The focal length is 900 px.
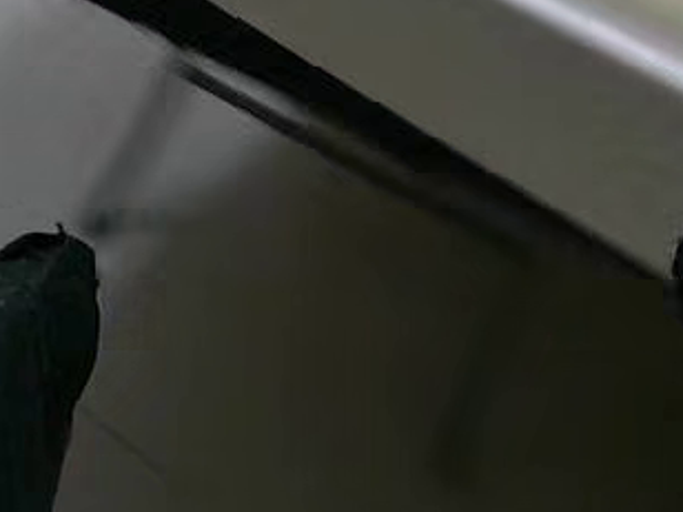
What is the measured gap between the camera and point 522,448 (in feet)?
2.765

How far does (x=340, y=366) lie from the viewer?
2.819ft

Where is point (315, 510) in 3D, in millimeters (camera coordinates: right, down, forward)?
(-24, 226, 829)

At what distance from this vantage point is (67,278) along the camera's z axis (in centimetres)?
9.7

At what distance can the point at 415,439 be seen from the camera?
2.770 feet

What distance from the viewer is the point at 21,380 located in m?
0.082

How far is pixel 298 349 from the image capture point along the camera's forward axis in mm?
863

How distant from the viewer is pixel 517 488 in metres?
0.836

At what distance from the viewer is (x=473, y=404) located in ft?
2.795

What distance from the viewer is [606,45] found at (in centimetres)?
10.7
